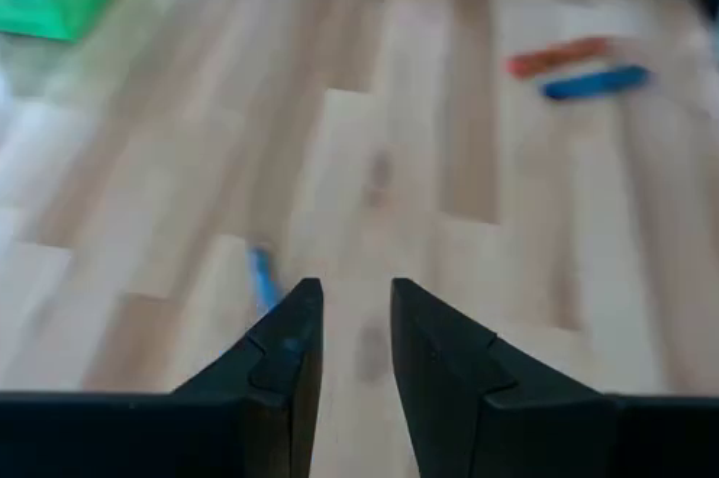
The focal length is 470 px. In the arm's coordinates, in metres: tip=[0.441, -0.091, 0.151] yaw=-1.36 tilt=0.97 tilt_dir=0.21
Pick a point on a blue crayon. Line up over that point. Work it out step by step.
Blue crayon: pixel (599, 84)
Spot straight below the gripper: (338, 437)
Gap right in the image: about 0.212 m
Gap up in the image: about 0.252 m
Image right, in the arm's axes = (cos(yaw), sin(yaw)) = (cos(-1.36), sin(-1.36)) = (0.209, -0.978)
Image up, in the arm's axes = (-sin(yaw), cos(yaw)) = (0.978, 0.209)
Move = gap right * image right + gap up * image up = 0.212 * (0.209, -0.978) + 0.252 * (0.978, 0.209) = (0.291, -0.155) m
Target = tip + move = (0.441, -0.091) + (0.291, -0.155) = (0.732, -0.246) m
Distance to move = sqrt(0.291^2 + (-0.155)^2) = 0.330 m
Lined up to begin with (within 0.02 m)? 0.330 >= 0.02, so no
